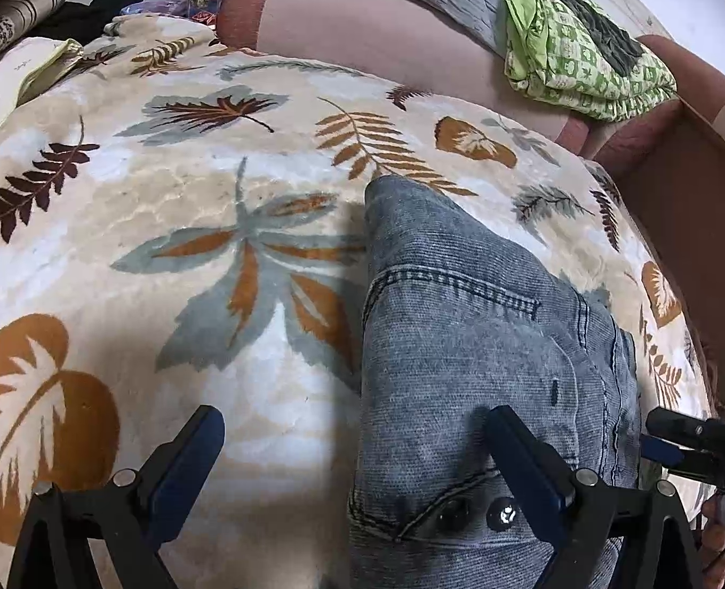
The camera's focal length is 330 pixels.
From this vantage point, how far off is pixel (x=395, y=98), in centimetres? I'd estimate 38.2 cm.
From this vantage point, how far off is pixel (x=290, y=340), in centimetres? I'd estimate 15.2 cm.
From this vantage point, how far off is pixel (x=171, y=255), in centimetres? I'd estimate 15.5 cm.
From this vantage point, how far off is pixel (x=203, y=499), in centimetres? I'd estimate 9.8 cm.
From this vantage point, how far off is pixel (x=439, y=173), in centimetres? I'd estimate 29.2 cm.
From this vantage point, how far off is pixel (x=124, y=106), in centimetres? I'd estimate 22.4 cm.
